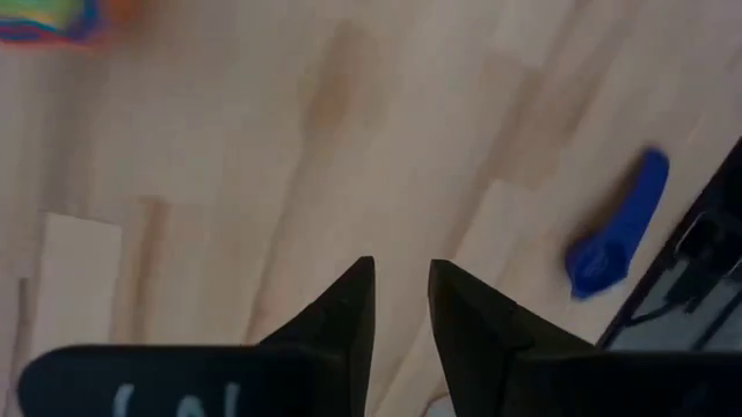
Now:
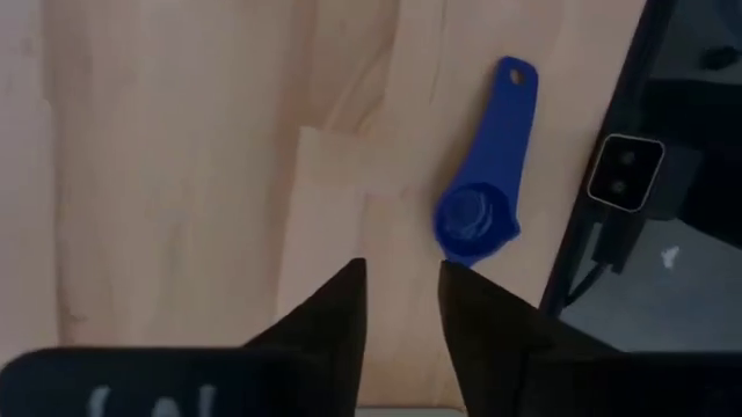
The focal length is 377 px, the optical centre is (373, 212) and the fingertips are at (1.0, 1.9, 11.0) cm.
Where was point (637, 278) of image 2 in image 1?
[704, 319]
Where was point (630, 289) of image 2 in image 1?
[695, 325]
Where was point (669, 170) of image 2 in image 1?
out of view
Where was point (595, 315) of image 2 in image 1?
[653, 338]
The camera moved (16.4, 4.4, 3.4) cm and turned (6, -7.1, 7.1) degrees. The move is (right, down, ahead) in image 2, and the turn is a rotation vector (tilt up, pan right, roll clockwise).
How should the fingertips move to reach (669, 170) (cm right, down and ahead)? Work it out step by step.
Same point in image 1: out of view, so can't triangulate
Depth ≈ 21.0 cm
Right of the camera ≈ 16.7 cm
Down from the camera ≈ -2.3 cm
From the fingertips = (right, down, depth) - fingertips = (16.7, -2.3, 21.0) - (1.0, 1.9, 11.0) = (15.7, -4.2, 10.0) cm
Would closing now pinch that exact spot? no
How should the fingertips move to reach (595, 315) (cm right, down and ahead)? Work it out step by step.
Same point in image 1: (653, 338)
Lens distortion: small
Without the rotation = (653, 338) rotated by (-6, 7.1, -7.1) degrees = (766, 356)
Disparity in x = 766 - 595 = 171 px
Pixels from centre = 766 - 373 = 393 px
Depth = (focal length · move right - pixels from centre · move ahead) / disparity = (377 · 16.4 - 393 · 3.4) / 171 = (6182.8 - 1336.2) / 171 = 4846.6 / 171 = 28.3 cm
Right of the camera ≈ 16.9 cm
Down from the camera ≈ 7.9 cm
From the fingertips = (right, down, depth) - fingertips = (16.9, 7.9, 28.3) - (1.0, 1.9, 11.0) = (15.9, 6.0, 17.3) cm
Would closing now pinch that exact spot? no
